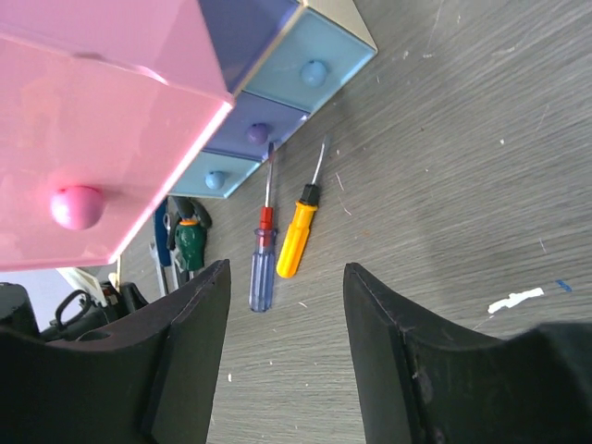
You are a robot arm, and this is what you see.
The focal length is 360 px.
Input: Tell me how far into the scene the spot at (282, 145) sits, measured from the camera. A rough figure will do. Answer in a sentence.
Output: It's 349 millimeters away.
Input: Compare the depth of the spot at (204, 69) and the spot at (48, 86); which is closer to the camera? Answer in a sentence.
Output: The spot at (48, 86) is nearer the lens.
Input: Let me know whether the spot at (277, 263) is farther from the camera than 500 millimeters.
Output: no
Input: Looking at this photo, what's the depth of the spot at (305, 287)? A rough figure will do. Tell me briefly.
Output: Roughly 324 millimeters.
